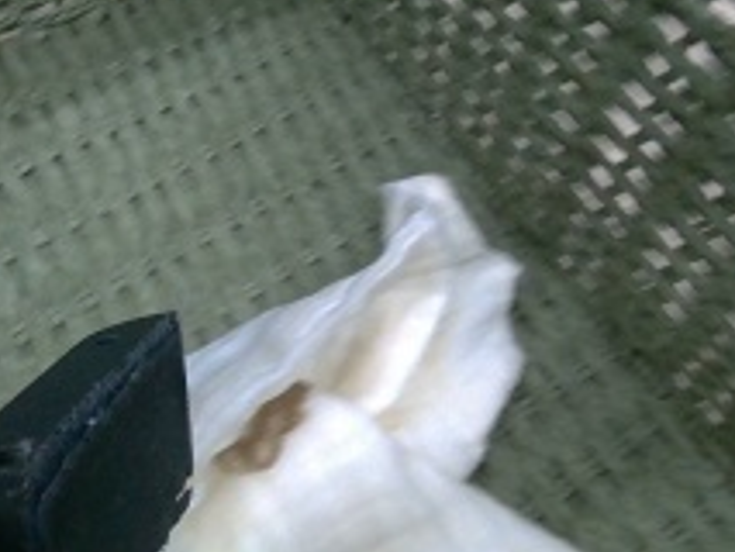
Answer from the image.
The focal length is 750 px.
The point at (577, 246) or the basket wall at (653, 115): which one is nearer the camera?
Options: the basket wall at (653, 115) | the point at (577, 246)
the basket wall at (653, 115)

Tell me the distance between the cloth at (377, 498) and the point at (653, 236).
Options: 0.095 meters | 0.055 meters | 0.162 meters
0.095 meters

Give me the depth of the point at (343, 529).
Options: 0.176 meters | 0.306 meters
0.176 meters

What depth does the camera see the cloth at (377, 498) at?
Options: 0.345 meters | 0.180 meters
0.180 meters

